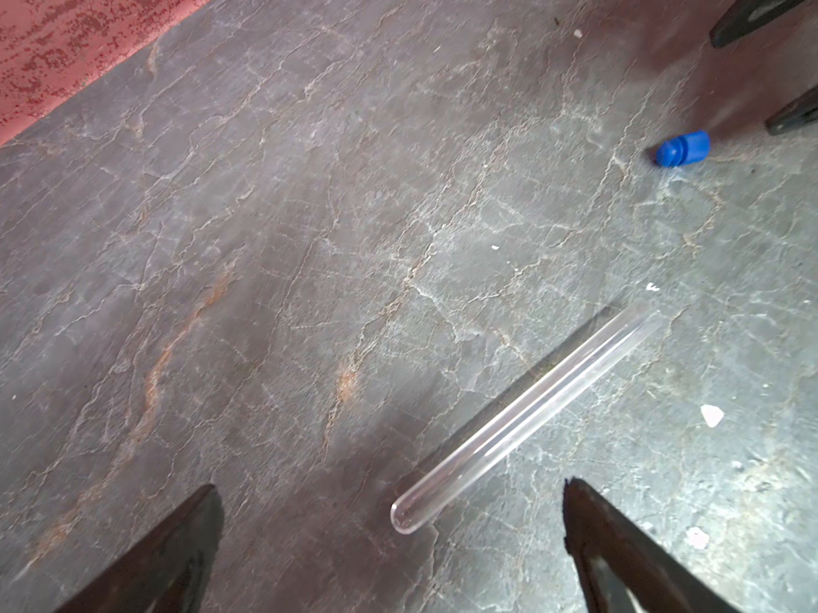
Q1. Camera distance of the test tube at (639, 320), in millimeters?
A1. 172

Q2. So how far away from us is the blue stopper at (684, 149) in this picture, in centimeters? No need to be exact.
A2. 19

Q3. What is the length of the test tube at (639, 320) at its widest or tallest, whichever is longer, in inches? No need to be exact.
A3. 6

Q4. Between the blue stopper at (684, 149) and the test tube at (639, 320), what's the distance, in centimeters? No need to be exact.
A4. 10

